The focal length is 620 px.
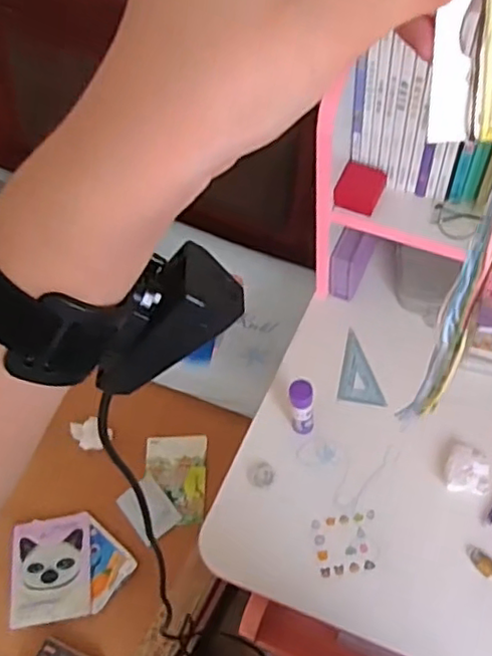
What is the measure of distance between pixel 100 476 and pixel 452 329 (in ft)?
2.89

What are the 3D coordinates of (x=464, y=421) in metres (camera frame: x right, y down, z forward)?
(0.299, 0.129, 0.814)

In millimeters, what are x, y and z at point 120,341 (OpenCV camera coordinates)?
(-48, 6, 245)

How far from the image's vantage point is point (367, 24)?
0.16 m

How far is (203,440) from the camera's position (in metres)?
1.02

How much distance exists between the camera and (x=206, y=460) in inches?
39.66

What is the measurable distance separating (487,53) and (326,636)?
2.612 feet

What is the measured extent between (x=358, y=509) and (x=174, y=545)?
324 mm

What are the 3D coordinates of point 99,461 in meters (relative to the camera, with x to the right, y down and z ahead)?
(-0.241, 0.226, 1.037)

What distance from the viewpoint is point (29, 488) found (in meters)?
1.01

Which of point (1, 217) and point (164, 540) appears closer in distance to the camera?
point (1, 217)

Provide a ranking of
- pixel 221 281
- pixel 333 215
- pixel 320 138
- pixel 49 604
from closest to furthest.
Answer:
pixel 221 281 < pixel 320 138 < pixel 333 215 < pixel 49 604

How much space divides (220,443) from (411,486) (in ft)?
1.17

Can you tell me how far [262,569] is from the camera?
748 millimetres

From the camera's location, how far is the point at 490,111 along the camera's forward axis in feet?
0.64

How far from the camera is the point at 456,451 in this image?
0.79 m

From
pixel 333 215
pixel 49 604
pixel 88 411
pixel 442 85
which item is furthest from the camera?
pixel 88 411

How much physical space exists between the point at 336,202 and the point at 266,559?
1.502ft

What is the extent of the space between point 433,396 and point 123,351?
129mm

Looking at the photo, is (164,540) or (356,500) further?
(164,540)

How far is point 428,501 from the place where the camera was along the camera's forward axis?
2.499 ft

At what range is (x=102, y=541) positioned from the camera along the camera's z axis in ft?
3.14

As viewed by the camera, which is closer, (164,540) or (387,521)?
(387,521)
